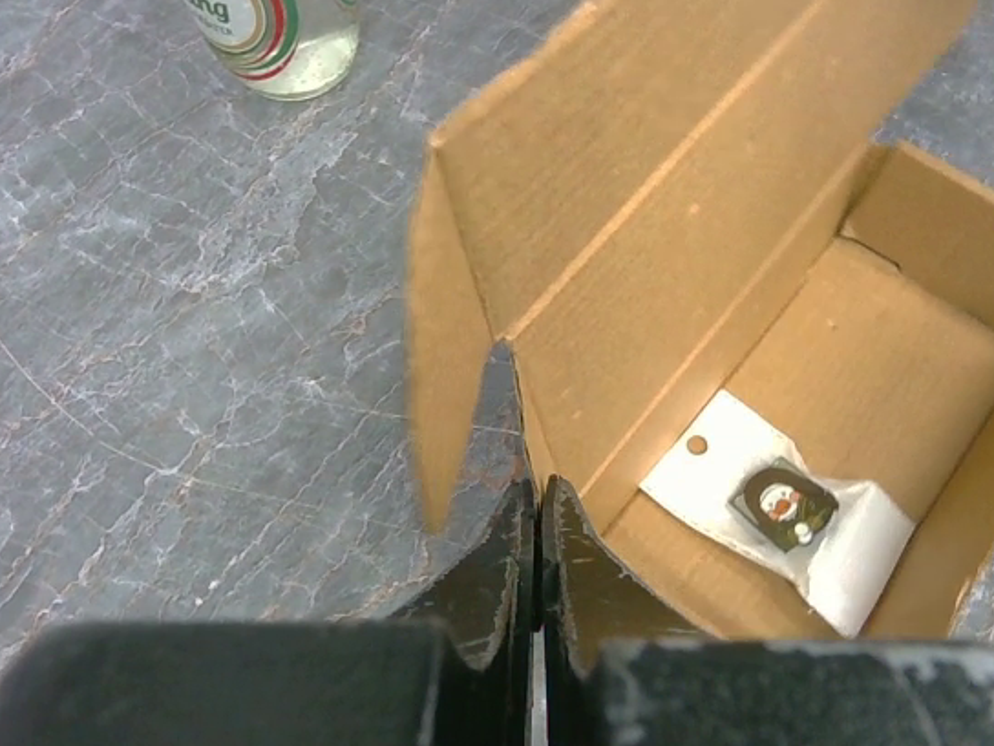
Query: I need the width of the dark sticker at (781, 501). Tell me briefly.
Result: Something like 2.9 cm.
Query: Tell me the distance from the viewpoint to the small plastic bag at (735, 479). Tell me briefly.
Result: Roughly 25.6 cm.
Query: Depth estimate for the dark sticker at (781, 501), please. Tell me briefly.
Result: About 24.5 cm.
